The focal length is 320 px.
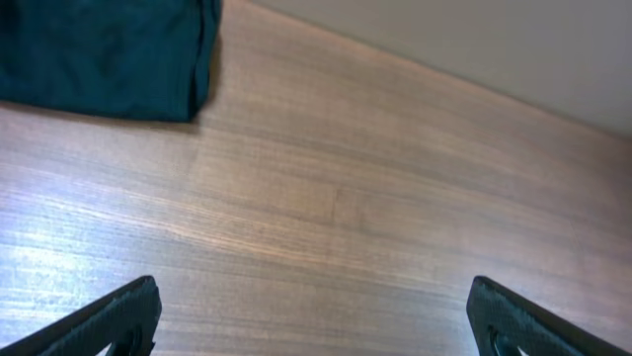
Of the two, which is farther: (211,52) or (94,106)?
(211,52)

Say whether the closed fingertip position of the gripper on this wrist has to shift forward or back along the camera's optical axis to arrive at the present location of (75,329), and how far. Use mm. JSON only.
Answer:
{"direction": "back", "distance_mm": 32}

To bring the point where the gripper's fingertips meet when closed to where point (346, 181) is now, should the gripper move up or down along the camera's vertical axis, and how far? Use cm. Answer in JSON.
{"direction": "up", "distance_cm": 3.1}

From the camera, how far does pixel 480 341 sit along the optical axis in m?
0.089

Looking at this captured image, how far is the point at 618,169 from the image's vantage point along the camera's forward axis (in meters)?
0.591

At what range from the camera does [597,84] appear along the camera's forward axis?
0.547 metres

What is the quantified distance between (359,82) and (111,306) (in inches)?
17.94

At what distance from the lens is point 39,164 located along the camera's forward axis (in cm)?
29.4

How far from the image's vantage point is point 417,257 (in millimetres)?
372

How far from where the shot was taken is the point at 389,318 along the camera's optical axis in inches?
12.93

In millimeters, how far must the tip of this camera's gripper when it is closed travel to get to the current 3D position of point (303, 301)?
232

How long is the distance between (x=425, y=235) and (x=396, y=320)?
109 millimetres

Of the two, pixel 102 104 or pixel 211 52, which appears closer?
pixel 102 104

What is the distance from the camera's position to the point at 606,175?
57.0 cm

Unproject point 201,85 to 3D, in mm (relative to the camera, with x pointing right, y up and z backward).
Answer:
(-131, 106, -365)

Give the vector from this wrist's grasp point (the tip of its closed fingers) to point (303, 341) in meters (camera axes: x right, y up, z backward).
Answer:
(-0.011, -0.116, -0.199)

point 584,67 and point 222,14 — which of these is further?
point 584,67

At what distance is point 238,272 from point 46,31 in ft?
1.057

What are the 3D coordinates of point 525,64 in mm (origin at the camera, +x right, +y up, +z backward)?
(348, 190, -528)

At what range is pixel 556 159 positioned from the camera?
544 mm

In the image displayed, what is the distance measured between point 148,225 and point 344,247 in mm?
196

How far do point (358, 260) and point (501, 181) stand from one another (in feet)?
0.907

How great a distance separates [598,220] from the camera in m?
0.506

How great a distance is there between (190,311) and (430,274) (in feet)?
0.842

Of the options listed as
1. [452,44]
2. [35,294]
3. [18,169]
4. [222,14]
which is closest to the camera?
[35,294]

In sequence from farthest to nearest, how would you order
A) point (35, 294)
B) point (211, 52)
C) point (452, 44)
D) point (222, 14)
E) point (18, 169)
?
point (452, 44) > point (222, 14) > point (211, 52) > point (18, 169) > point (35, 294)

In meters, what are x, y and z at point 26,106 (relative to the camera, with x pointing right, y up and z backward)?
(-0.287, 0.072, -0.314)
